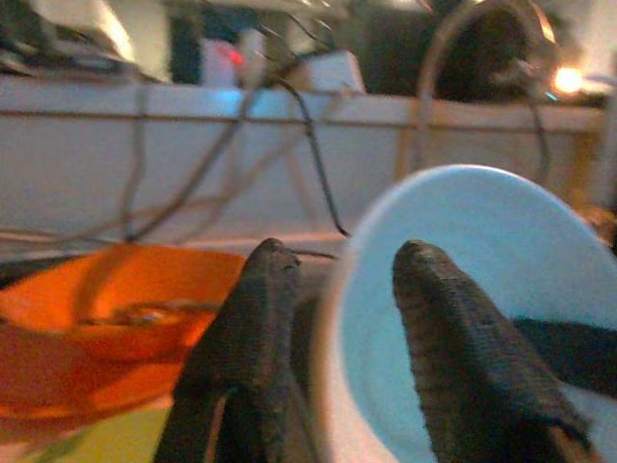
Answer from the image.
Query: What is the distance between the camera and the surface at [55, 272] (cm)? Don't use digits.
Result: thirty-seven centimetres
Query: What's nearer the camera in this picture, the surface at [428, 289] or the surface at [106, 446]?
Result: the surface at [428, 289]
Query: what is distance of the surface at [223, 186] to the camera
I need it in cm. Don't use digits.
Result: fifty centimetres
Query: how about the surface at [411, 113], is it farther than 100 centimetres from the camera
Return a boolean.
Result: false
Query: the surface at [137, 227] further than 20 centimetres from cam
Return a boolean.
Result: true
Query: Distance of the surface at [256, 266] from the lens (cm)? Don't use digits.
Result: nine centimetres
